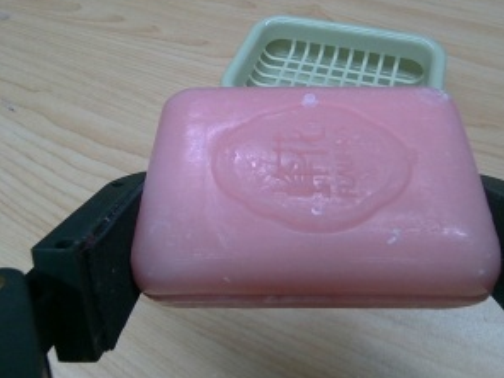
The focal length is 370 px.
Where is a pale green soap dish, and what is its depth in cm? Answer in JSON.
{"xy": [341, 55], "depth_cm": 24.6}
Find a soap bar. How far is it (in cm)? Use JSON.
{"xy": [317, 198], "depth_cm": 7.7}
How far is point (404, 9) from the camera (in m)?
0.299
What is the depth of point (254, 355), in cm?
16.2
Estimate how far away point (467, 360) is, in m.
0.157
